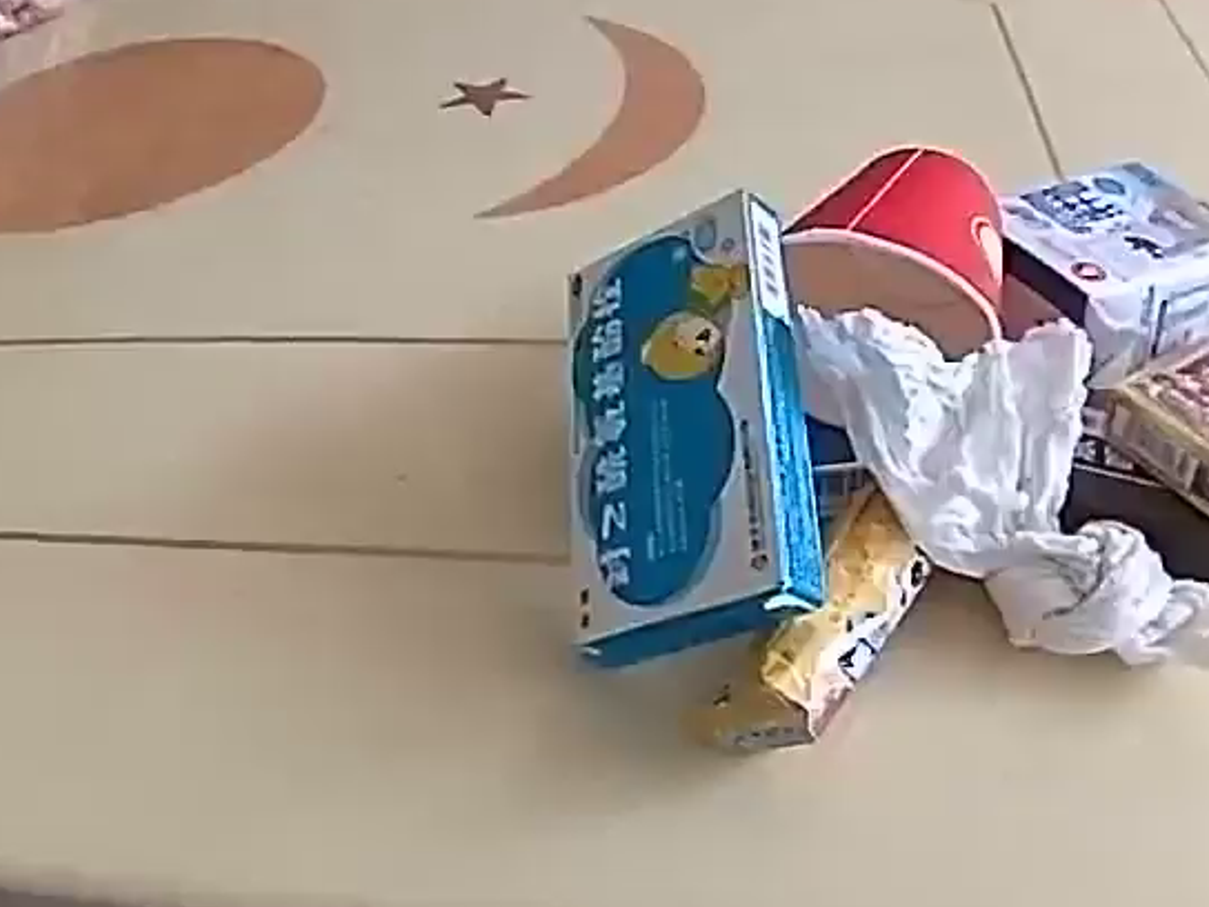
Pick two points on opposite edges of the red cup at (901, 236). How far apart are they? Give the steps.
Real span ≈ 5.4 cm
Edges: (815, 206), (1001, 271)
Span in the image = √((1001 − 815)² + (271 − 206)²) = 197 px
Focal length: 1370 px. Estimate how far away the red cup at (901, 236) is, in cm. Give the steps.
Distance = focal length × real span / span in the image = 1370 × 5.4 / 197 = 37.6 cm
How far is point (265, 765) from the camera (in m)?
0.33
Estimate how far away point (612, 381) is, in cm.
34.8
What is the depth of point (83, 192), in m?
0.55
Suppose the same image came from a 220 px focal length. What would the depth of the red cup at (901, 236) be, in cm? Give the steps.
Distance = focal length × real span / span in the image = 220 × 5.4 / 197 = 6.0 cm
